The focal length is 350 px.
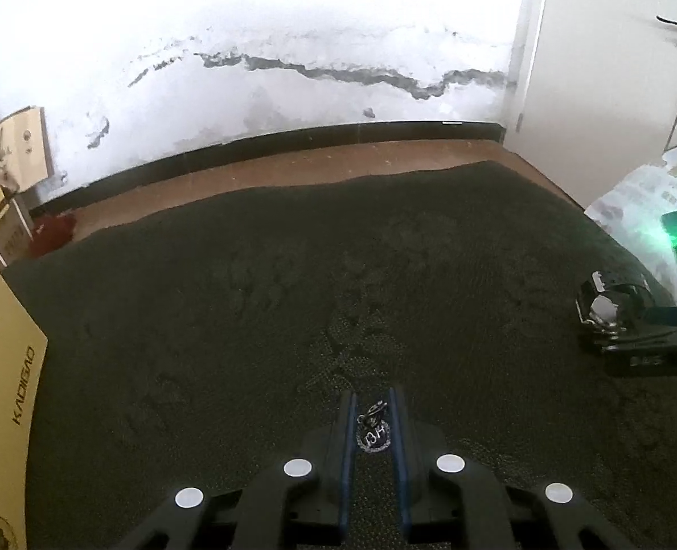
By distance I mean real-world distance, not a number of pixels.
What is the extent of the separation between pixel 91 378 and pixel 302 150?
1460 millimetres

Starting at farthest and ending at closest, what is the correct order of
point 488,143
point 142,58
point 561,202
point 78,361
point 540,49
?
1. point 488,143
2. point 540,49
3. point 142,58
4. point 561,202
5. point 78,361

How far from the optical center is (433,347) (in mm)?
249

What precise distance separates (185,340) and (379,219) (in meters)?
0.226

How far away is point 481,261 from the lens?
0.319 metres

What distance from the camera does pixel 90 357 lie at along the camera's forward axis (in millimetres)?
243

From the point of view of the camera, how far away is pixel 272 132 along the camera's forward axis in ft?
4.737

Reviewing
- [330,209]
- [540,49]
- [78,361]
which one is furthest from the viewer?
[540,49]

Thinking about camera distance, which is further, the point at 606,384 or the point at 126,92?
the point at 126,92

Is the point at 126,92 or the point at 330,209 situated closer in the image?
the point at 330,209

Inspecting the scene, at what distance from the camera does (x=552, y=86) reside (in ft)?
3.987

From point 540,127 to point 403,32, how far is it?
2.559 feet

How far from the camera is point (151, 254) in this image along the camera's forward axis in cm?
33.7

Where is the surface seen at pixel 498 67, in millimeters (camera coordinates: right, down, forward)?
(781, -1093, 1429)

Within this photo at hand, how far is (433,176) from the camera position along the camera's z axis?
444mm

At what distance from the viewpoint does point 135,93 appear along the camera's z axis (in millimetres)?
1123

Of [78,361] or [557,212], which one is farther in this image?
[557,212]

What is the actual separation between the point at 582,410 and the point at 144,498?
12.41 inches

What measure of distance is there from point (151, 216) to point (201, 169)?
1196mm

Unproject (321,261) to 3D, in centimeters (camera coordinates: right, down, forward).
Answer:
(-1.5, -1.2, 31.9)

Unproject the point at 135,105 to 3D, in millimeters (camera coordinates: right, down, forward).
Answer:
(-852, -725, 1155)

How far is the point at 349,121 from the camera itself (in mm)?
1503

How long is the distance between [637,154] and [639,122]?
5.24 inches
